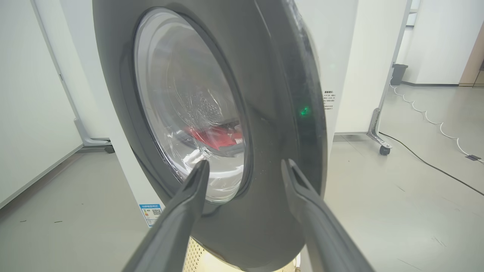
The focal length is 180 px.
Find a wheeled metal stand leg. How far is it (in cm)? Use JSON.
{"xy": [385, 147], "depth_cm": 96.1}
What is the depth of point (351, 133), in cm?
109.9
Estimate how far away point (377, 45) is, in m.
0.850
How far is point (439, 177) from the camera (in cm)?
79.1
